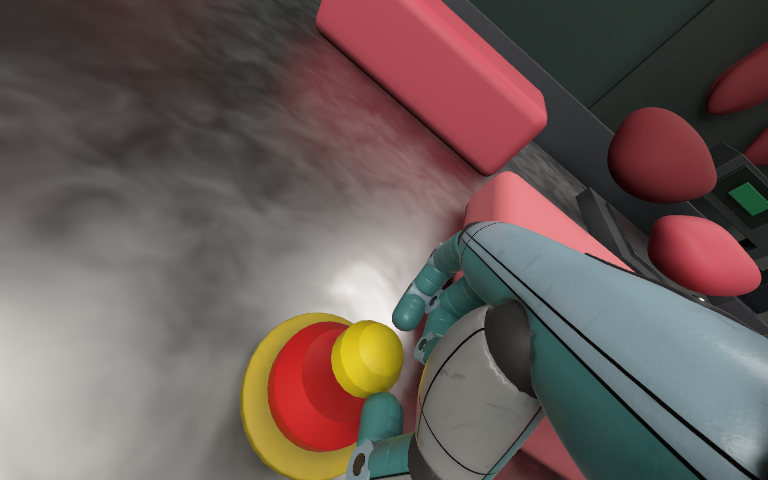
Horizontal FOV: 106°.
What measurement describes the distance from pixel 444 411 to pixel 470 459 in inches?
0.59

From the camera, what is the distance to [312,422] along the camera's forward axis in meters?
0.17

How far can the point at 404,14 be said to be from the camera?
0.51m

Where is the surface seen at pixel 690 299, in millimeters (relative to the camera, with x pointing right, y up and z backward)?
(68, -13, -65)

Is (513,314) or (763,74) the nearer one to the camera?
(513,314)

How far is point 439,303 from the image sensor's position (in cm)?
18.3

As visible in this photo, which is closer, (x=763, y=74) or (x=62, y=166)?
(x=62, y=166)

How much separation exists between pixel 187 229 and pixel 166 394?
0.385ft

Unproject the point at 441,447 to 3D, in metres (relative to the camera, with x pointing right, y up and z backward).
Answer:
(0.017, -0.063, -0.089)

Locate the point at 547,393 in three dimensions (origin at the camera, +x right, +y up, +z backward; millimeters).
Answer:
(36, -34, -65)

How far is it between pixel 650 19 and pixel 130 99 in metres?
3.21

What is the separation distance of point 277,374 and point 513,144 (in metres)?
0.55

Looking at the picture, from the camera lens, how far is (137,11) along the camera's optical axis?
343 mm

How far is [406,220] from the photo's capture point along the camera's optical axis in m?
0.39

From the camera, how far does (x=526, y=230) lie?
0.11 metres

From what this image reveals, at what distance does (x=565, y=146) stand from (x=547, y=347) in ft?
4.22

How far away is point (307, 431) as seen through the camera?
168mm

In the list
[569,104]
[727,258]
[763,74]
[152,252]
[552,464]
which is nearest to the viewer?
[152,252]

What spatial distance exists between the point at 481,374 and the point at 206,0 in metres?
0.61

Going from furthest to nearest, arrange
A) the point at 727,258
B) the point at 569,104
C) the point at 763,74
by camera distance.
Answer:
the point at 763,74 > the point at 569,104 > the point at 727,258

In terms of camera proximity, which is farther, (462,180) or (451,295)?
(462,180)

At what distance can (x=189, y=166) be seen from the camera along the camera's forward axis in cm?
26.1

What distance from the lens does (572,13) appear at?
88.12 inches
